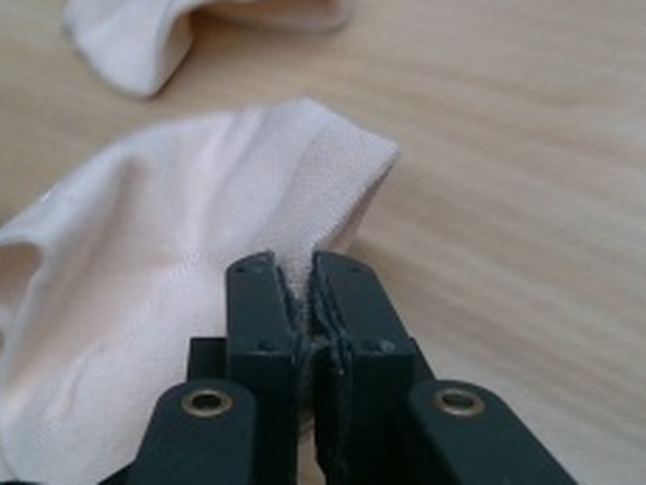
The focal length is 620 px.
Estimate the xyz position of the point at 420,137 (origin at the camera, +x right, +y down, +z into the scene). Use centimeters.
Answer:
(2.6, -2.8, 17.5)

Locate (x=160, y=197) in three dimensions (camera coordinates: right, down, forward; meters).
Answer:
(-0.030, -0.008, 0.110)

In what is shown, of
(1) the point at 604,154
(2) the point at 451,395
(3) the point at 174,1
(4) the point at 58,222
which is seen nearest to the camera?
(2) the point at 451,395

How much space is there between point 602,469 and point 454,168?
0.08m

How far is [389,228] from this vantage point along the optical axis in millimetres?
157

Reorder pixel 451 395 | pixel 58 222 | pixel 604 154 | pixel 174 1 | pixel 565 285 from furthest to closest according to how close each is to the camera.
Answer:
1. pixel 174 1
2. pixel 604 154
3. pixel 565 285
4. pixel 58 222
5. pixel 451 395

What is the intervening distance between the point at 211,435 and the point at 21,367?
0.06 meters

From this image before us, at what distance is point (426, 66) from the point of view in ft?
0.63

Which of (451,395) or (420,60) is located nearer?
(451,395)

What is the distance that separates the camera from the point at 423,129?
0.18 meters

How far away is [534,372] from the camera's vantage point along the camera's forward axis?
0.432 feet

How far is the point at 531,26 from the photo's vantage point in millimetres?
199

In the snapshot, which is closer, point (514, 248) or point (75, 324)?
point (75, 324)

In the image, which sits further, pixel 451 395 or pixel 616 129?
pixel 616 129

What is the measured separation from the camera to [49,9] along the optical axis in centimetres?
23.4

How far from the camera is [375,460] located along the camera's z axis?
0.239 feet

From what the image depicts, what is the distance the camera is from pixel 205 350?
7.6 centimetres

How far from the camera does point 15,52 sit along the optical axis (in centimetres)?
21.9

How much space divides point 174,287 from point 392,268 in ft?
0.20

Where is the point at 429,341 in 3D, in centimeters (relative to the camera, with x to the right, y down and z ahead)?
(2.3, 2.2, 13.8)

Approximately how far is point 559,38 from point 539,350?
0.343 feet

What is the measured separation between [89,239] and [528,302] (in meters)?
0.10
